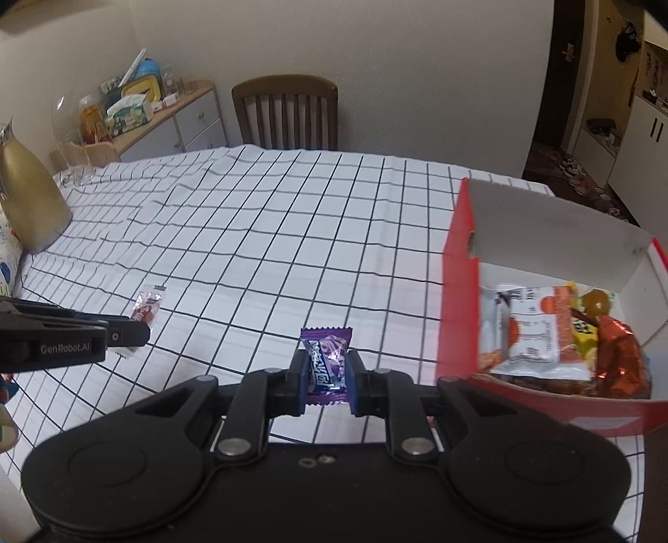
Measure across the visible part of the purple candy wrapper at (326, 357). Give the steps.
Real size ≈ 3.4 cm
Opposite edges: (326, 328), (327, 404)
Apparent size = √((327 - 326)² + (404 - 328)²) = 76 px
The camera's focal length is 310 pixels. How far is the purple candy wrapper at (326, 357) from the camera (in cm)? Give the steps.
Distance from the camera = focal length · real size / apparent size = 310 · 3.4 / 76 = 13.9 cm
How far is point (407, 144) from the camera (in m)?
1.100
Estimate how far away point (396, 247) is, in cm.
36.2
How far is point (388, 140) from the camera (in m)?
1.102
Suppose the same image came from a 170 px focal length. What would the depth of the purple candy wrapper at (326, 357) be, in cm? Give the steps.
Distance from the camera = focal length · real size / apparent size = 170 · 3.4 / 76 = 7.6 cm
